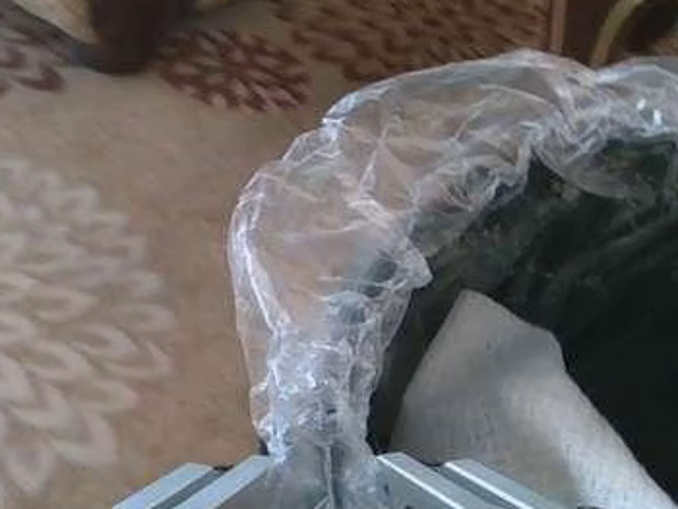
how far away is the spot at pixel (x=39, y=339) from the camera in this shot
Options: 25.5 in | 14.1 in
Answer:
25.5 in
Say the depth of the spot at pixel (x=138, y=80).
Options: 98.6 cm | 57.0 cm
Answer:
98.6 cm
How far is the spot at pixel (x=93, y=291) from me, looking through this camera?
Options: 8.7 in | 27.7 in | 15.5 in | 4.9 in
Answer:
27.7 in
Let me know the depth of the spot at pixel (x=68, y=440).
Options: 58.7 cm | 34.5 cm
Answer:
58.7 cm
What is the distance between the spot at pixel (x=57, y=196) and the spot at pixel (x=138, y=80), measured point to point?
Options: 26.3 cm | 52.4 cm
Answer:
26.3 cm
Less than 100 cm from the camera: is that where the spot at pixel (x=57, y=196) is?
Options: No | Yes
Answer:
Yes
